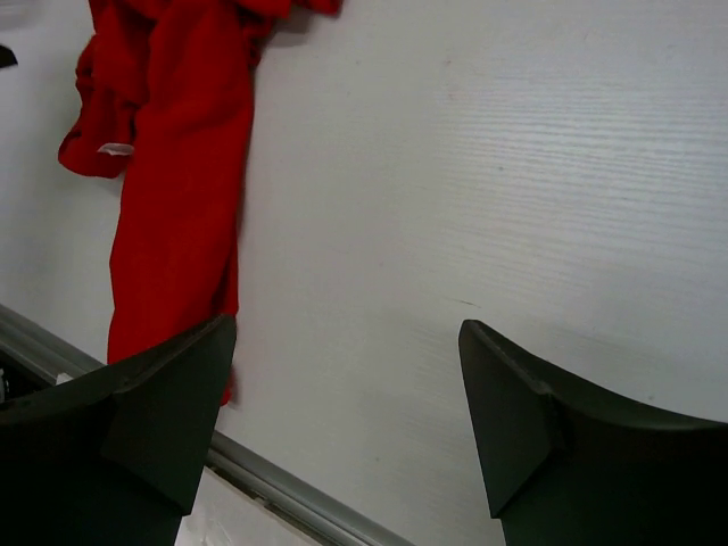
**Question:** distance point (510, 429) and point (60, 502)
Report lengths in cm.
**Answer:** Just about 8.4 centimetres.

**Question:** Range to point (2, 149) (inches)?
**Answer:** Its depth is about 22.0 inches.

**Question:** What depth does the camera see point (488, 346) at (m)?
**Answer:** Roughly 0.115 metres from the viewpoint.

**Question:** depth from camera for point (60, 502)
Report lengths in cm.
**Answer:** 6.7 centimetres or so.

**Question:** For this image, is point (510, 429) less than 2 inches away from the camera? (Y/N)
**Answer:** N

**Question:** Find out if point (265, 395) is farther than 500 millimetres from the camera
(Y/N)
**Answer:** N

